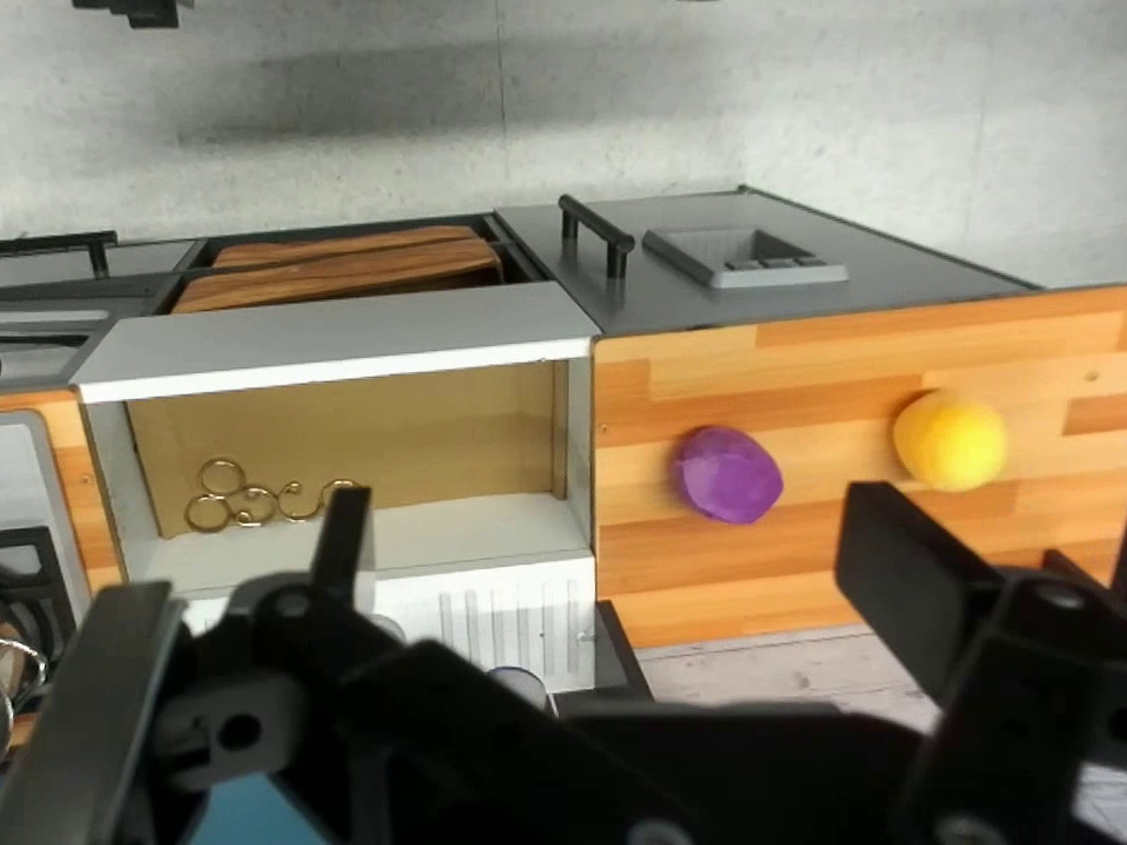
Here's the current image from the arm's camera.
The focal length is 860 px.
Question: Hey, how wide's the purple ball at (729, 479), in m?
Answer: 0.068 metres or so.

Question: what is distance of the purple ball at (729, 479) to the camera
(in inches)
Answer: Looks like 21.7 inches.

